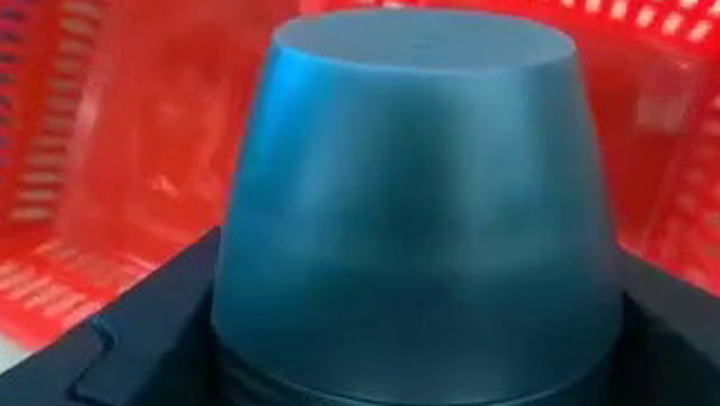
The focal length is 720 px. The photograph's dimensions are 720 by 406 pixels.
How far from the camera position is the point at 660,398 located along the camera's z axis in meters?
0.076

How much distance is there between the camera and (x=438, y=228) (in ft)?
0.221

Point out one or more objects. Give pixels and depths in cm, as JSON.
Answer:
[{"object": "grey bottle", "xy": [409, 262], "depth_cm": 6.8}]

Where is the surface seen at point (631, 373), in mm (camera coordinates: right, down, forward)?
(29, 18, 81)

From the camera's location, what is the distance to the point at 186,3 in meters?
0.242

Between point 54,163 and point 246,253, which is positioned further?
point 54,163

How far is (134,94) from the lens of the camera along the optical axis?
9.95 inches

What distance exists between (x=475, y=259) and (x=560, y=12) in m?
0.155

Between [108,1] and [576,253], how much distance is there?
0.726ft

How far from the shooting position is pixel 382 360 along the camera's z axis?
69mm

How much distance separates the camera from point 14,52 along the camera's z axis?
0.228 m

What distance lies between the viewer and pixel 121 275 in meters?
0.238

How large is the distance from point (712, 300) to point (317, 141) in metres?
0.047

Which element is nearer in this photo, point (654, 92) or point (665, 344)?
point (665, 344)

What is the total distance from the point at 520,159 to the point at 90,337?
45 millimetres

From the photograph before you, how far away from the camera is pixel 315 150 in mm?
70

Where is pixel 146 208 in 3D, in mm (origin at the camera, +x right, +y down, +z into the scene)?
(-77, 2, 258)
